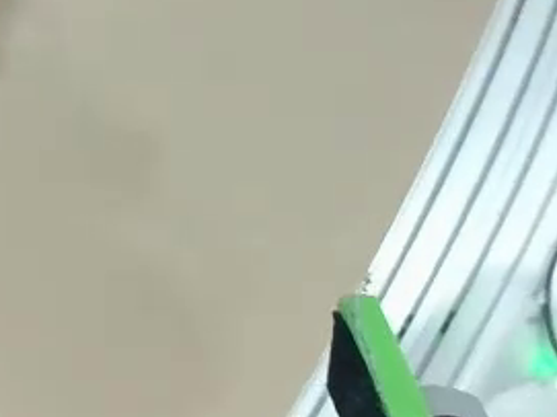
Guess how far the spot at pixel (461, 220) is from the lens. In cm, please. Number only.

59.4

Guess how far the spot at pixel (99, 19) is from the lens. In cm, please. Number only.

43.2

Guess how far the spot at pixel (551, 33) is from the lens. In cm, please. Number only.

58.9

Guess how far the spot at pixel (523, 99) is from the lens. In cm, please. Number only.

59.1

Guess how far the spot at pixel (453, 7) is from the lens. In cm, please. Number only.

43.9

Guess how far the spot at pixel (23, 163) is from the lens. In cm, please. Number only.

43.5

